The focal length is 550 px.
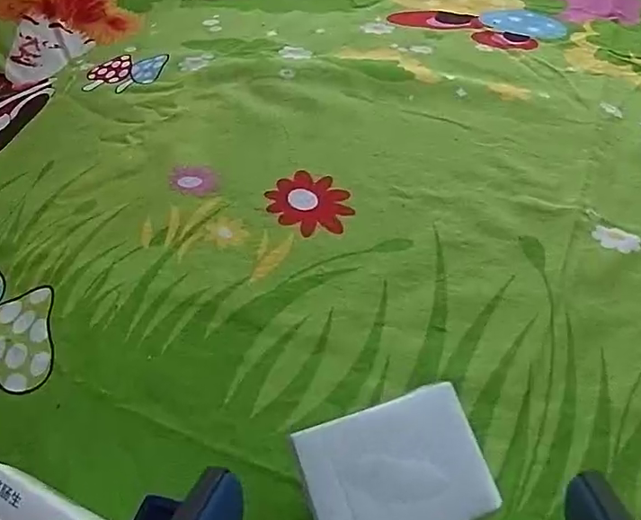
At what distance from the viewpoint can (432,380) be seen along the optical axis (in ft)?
0.565

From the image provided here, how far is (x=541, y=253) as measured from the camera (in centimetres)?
19.8

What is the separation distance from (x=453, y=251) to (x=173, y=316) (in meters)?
0.108

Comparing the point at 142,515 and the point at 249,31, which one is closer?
the point at 142,515

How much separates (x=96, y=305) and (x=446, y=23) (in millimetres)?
259

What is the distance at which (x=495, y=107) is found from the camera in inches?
10.16

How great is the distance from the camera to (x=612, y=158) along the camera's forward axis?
22.8 cm

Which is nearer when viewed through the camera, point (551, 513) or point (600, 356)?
point (551, 513)

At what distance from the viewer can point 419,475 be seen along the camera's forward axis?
111 millimetres

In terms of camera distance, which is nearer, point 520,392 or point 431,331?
point 520,392

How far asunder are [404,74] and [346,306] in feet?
0.491

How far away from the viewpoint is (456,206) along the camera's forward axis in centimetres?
21.9

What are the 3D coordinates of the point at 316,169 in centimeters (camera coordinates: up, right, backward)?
(4.0, -0.2, -24.3)

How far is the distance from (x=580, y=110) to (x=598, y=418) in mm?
167

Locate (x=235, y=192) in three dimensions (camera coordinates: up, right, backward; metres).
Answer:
(0.030, -0.038, -0.241)

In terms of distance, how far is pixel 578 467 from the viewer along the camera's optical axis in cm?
14.6

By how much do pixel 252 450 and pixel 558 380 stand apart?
4.01 inches

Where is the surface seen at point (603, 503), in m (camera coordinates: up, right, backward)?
(-0.044, 0.051, -0.084)

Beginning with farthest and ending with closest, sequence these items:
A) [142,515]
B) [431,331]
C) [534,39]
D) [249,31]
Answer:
[249,31], [534,39], [431,331], [142,515]

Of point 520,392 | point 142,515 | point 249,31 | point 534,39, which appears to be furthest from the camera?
point 249,31

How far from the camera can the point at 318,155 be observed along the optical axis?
0.817 feet

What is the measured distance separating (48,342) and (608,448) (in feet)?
0.688

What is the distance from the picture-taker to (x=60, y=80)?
34.7 centimetres
